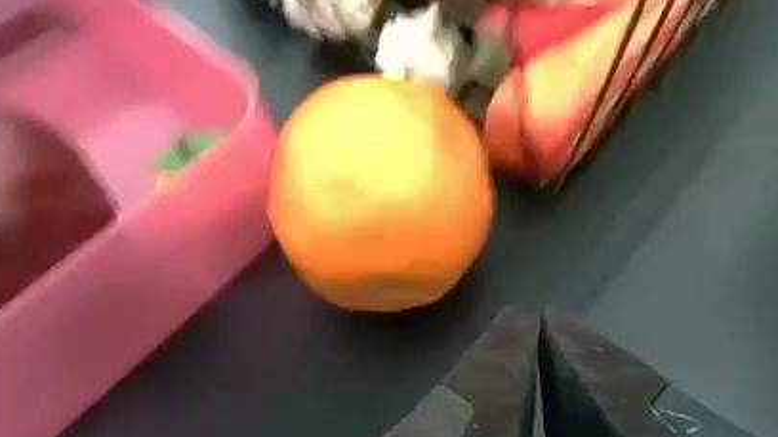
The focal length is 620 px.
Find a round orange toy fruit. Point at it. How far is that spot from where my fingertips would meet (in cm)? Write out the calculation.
Where the fingertips would meet: pixel (537, 331), depth ~ 11.0 cm
Round orange toy fruit: pixel (384, 197), depth ~ 16.9 cm
Ahead = object depth - fingertip depth = 16.9 - 11.0 = 5.9 cm
Right of the fingertips ~ -3.6 cm
Down from the fingertips ~ -2.6 cm
Straight-line distance = sqrt(ahead**2 + right**2 + down**2) = sqrt(5.9**2 + (-3.6)**2 + (-2.6)**2) = 7.4 cm
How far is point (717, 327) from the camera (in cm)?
21.6
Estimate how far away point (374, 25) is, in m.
0.28
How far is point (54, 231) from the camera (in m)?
0.17
